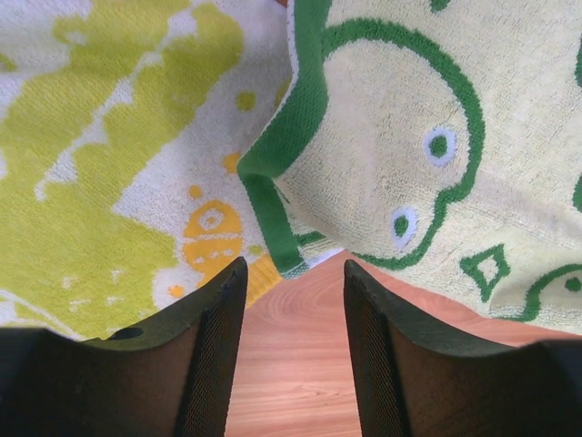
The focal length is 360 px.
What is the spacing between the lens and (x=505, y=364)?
0.130ft

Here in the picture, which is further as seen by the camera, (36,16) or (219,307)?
(36,16)

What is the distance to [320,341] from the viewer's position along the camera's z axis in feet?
0.75

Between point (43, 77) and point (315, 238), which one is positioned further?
point (315, 238)

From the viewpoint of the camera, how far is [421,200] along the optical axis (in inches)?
7.01

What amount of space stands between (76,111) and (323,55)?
0.10 meters

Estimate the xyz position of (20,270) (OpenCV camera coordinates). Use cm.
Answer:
(-12.7, 2.3, 16.1)

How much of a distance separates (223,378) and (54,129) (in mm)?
113

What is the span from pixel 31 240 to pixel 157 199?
0.190ft

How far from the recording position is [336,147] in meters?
0.15

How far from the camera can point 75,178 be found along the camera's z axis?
0.15 metres

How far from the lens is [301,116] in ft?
0.43

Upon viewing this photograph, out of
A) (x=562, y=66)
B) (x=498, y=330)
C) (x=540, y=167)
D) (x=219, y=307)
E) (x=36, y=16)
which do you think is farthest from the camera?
(x=498, y=330)

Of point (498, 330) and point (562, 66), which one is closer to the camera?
point (562, 66)

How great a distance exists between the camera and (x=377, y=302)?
9.7 cm

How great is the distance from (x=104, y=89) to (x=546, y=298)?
0.29 m

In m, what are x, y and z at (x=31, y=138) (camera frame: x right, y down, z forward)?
(-0.103, -0.032, 0.135)

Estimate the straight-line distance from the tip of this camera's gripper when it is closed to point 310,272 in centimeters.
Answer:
5.2

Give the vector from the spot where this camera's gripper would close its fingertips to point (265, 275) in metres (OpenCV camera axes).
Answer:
(-0.016, 0.009, 0.042)

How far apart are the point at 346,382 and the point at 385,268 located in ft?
0.39

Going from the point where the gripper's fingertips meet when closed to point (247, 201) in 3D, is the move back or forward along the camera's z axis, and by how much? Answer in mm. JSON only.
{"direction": "forward", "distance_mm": 21}

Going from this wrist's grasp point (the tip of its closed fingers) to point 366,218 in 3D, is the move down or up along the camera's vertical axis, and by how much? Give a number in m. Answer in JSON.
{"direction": "up", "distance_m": 0.021}

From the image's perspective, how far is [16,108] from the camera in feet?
0.42

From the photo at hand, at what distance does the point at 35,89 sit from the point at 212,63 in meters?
0.06

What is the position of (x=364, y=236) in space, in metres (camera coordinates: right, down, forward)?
(0.031, 0.007, 0.167)

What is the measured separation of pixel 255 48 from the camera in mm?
138

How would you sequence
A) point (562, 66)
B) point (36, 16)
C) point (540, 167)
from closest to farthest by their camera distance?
1. point (36, 16)
2. point (562, 66)
3. point (540, 167)
